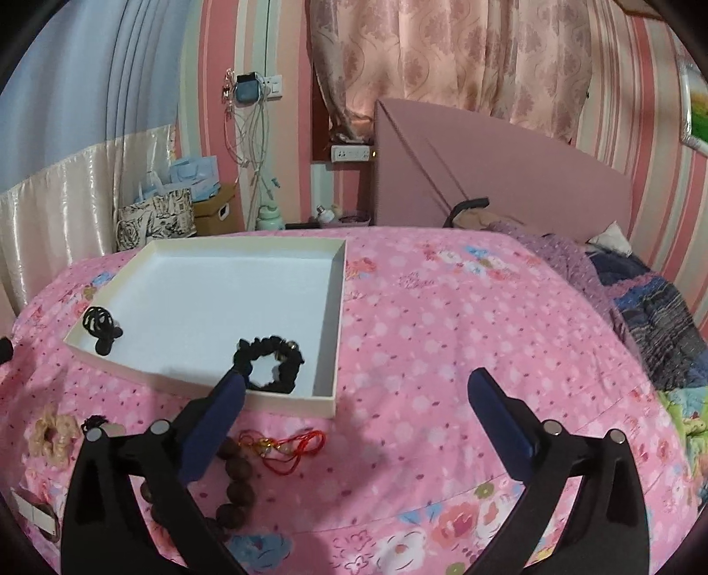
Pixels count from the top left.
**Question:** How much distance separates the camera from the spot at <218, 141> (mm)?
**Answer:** 843 millimeters from the camera.

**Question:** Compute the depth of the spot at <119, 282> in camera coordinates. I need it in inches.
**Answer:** Maybe 11.2 inches.

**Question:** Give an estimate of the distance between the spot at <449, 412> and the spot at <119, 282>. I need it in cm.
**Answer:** Roughly 43.8 centimeters.

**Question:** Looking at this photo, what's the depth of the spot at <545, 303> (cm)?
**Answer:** 31.4 centimeters or so.

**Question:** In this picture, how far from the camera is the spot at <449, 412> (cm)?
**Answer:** Depth: 19.8 centimeters.

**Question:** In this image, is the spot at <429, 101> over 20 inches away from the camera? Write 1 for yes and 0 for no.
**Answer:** 1

